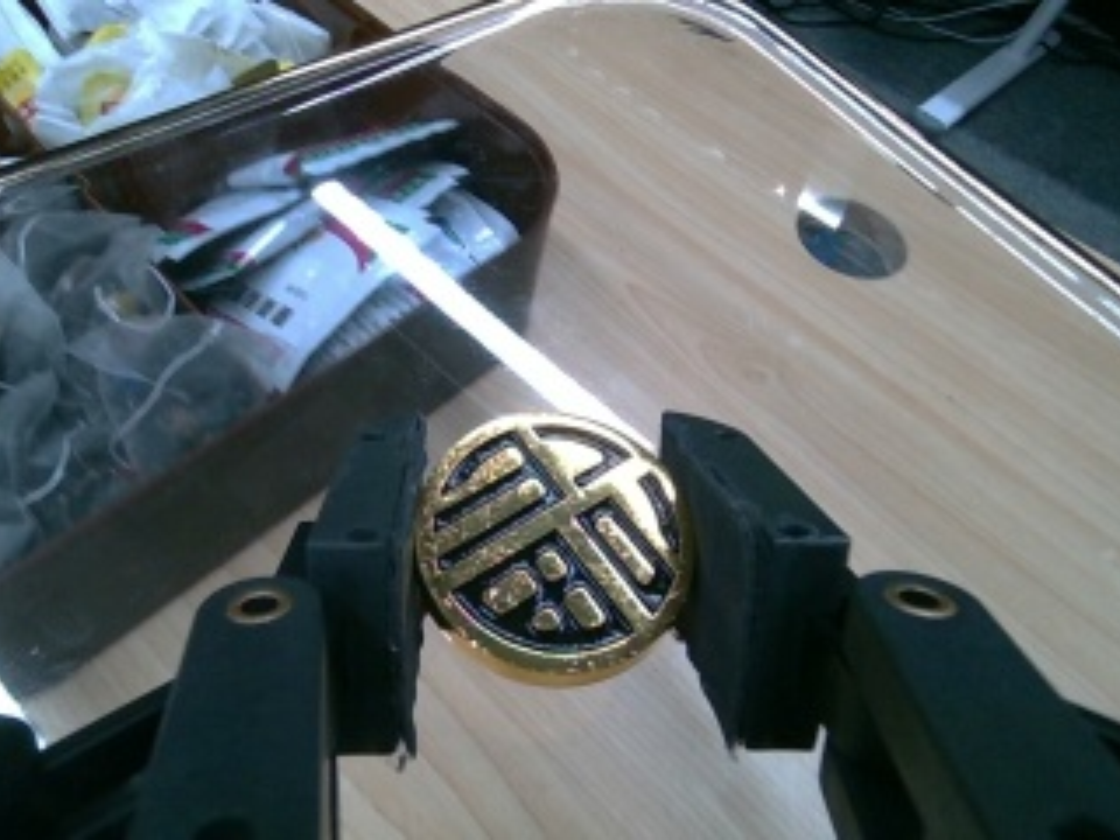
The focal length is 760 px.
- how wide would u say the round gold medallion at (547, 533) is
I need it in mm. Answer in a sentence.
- The round gold medallion at (547, 533) measures 30 mm across.
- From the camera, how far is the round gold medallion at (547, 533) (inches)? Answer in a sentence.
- The camera is separated from the round gold medallion at (547, 533) by 3.4 in.
